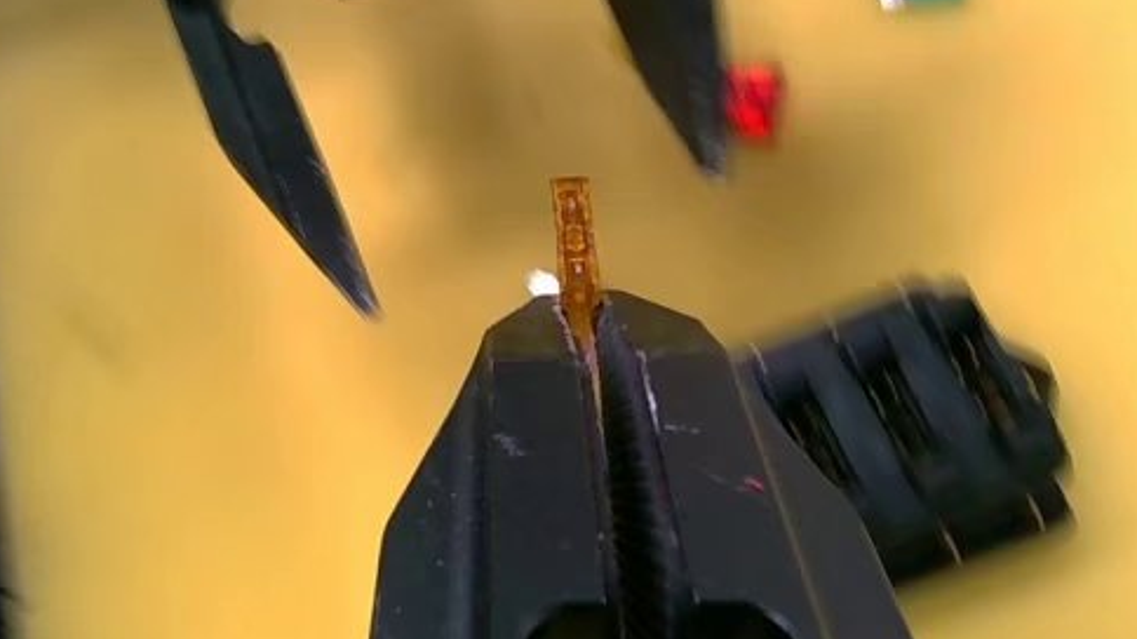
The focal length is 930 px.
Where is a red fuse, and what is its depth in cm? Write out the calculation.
Position in the image: (752, 97)
Edge pixels: (755, 64), (755, 142)
Span in pixels = 142 − 64 = 78 px
Actual span ≈ 1.9 cm
Depth = focal length × actual span ÷ span in pixels = 930 × 1.9 ÷ 78 = 22.7 cm
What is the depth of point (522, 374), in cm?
7.4
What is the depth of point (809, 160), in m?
0.208
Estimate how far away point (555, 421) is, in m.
0.070
